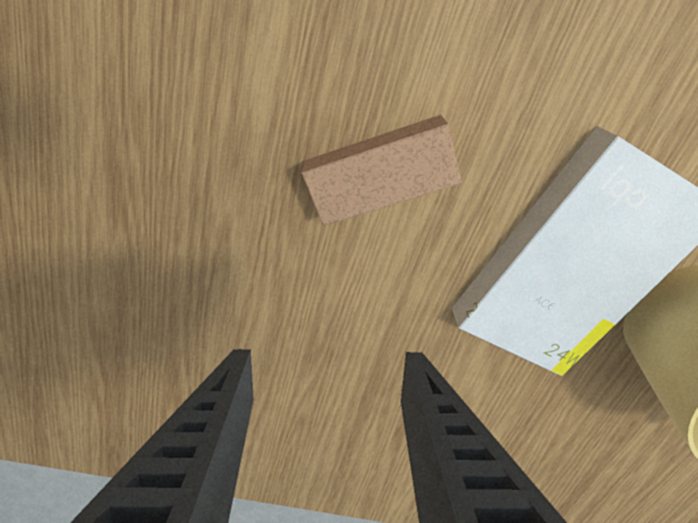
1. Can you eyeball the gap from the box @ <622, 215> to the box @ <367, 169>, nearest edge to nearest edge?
5.4 centimeters
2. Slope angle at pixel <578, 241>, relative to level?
0°
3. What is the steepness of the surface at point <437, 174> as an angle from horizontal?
0°
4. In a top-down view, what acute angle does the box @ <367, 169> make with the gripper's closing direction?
21°
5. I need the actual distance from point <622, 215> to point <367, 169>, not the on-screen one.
14.3 centimeters
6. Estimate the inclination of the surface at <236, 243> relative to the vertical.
90°
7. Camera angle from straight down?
30°
